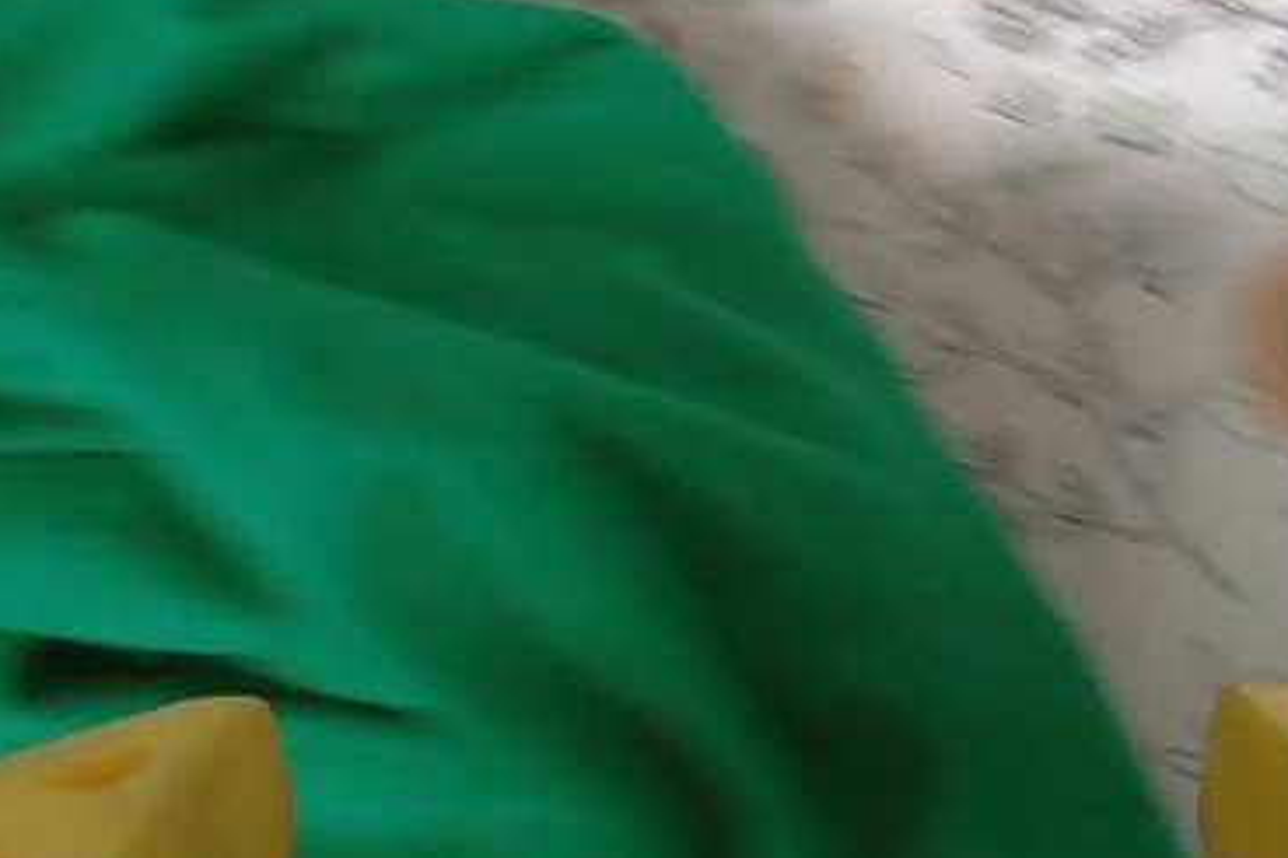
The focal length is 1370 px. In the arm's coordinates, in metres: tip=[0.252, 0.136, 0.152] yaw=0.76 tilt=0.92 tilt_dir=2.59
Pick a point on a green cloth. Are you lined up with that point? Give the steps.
Green cloth: at (194, 302)
Where the gripper would land, going straight down: (964, 803)
Error right in the picture ≈ -0.089 m
Error up in the picture ≈ 0.062 m
Picture right, in the arm's axes = (cos(yaw), sin(yaw)) = (cos(0.76), sin(0.76)) = (0.725, 0.689)
Picture up, in the arm's axes = (-sin(yaw), cos(yaw)) = (-0.689, 0.725)
Move = error right × picture right + error up × picture up = -0.089 × (0.725, 0.689) + 0.062 × (-0.689, 0.725) = (-0.107, -0.016) m
New position = tip + move = (0.252, 0.136) + (-0.107, -0.016) = (0.145, 0.120) m
Distance to move = √((-0.107)² + (-0.016)²) = 0.108 m
Lined up (within 0.02 m)? 0.108 ≥ 0.02, so no
